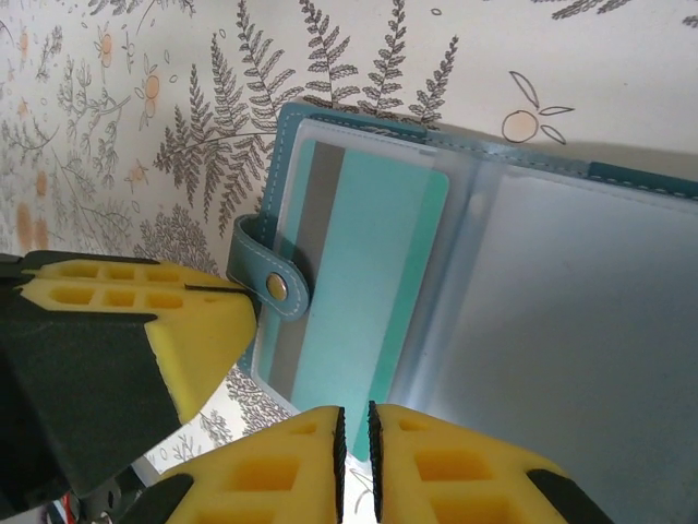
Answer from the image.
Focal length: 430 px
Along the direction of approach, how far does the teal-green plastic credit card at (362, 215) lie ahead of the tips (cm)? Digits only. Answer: 4.5
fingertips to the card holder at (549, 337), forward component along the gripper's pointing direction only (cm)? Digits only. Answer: 0.6
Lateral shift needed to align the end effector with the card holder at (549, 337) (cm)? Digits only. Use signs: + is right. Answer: +4.1
